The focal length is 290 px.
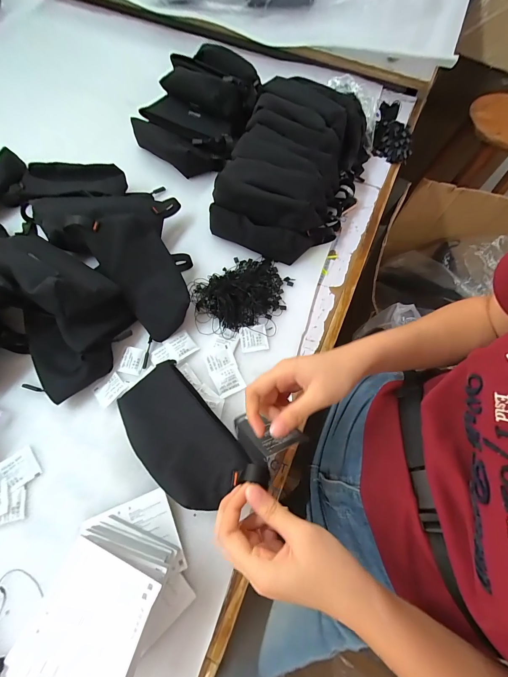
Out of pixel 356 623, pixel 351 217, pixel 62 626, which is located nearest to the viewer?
pixel 356 623

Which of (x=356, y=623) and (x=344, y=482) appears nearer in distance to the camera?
(x=356, y=623)

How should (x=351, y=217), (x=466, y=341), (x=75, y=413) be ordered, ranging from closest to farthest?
(x=466, y=341)
(x=75, y=413)
(x=351, y=217)

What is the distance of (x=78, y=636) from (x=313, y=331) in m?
0.414

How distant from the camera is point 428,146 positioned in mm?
1201

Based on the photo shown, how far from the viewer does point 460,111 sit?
1.086 metres

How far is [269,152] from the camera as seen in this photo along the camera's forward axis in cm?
45.3

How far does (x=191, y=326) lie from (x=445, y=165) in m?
1.502

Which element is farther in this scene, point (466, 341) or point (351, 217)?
point (351, 217)

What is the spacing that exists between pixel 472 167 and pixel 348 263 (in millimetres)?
920

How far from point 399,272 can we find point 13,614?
3.886 feet

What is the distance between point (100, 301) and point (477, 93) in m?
1.502

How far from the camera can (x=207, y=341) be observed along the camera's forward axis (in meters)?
0.430

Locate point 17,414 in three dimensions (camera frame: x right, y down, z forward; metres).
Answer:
(-0.319, 0.103, 0.385)

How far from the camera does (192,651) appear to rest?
0.991 feet

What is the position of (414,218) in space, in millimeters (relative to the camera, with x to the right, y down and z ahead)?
(519, -389, 920)

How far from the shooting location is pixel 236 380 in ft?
1.328

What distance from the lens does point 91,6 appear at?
0.721m

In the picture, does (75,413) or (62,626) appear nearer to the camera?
(62,626)

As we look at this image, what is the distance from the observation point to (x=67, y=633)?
245 mm

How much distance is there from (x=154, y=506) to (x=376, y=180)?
2.329 ft

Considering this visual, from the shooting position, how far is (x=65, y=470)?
0.364 metres

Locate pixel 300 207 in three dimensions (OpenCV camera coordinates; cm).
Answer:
(7.0, -20.0, 43.6)
